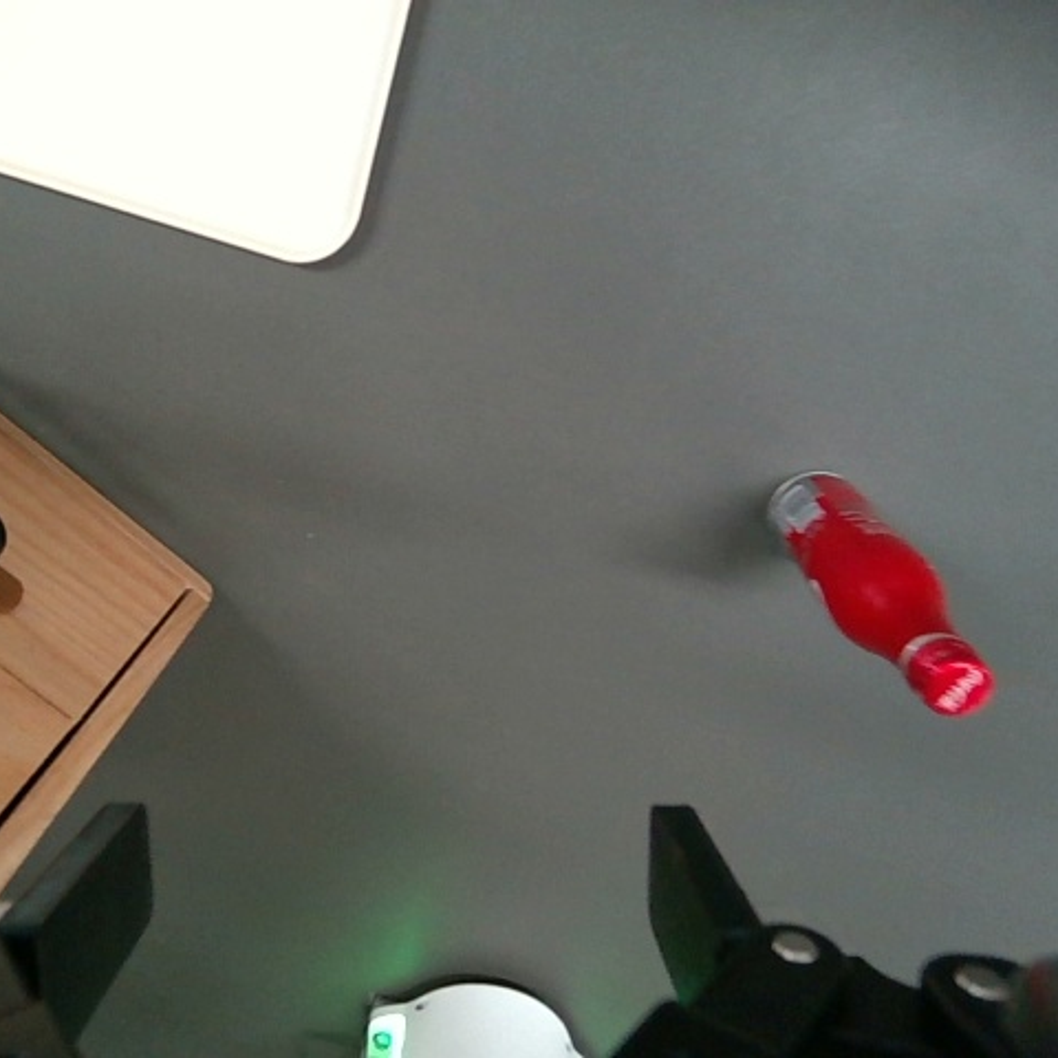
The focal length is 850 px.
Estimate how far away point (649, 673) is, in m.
0.560
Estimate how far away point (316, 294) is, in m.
0.478
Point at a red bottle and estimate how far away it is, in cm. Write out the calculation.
Position in the image: (873, 591)
Edge pixels: (843, 634), (923, 554)
Size in pixels = sqrt((923 - 843)^2 + (634 - 554)^2) = 113 px
Physical size: about 5.6 cm
Depth = focal length * physical size / size in pixels = 850 * 5.6 / 113 = 42.1 cm
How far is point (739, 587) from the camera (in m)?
0.531
